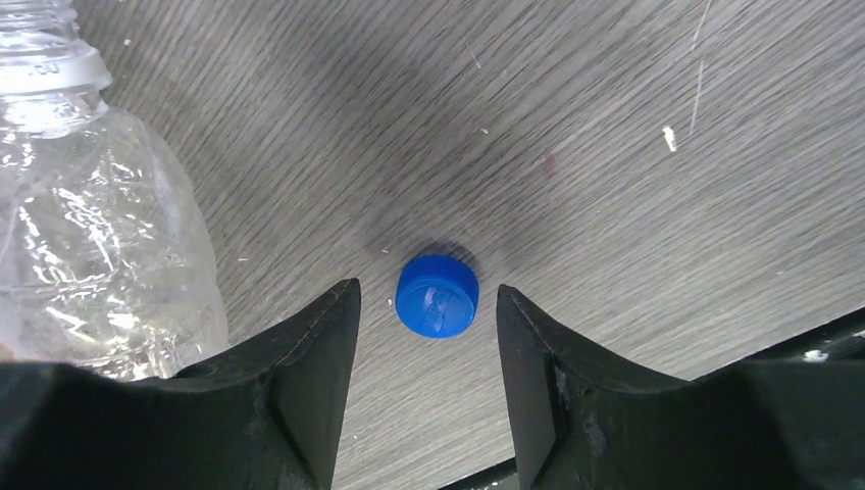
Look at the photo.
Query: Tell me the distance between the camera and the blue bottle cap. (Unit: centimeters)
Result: 15.3
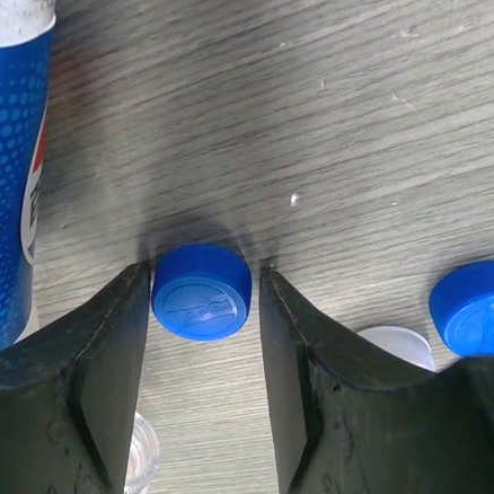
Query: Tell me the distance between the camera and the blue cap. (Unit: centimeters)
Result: 14.0
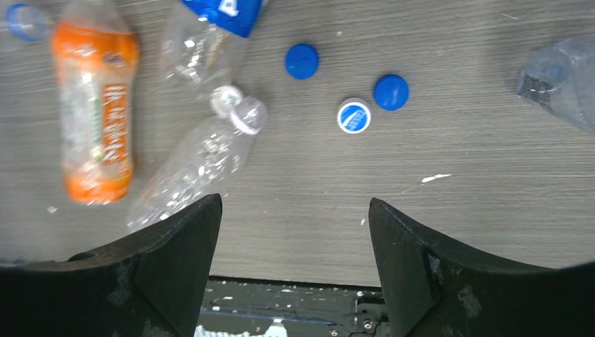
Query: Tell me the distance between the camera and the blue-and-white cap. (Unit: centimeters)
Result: 27.3
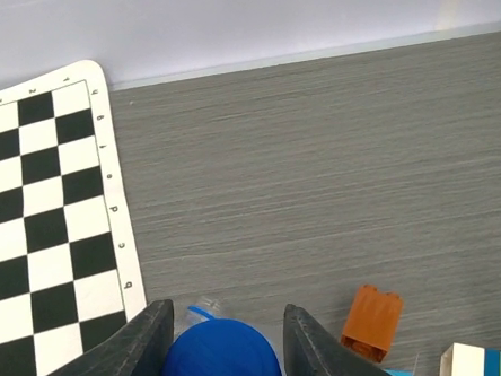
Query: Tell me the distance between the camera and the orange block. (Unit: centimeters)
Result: 32.5
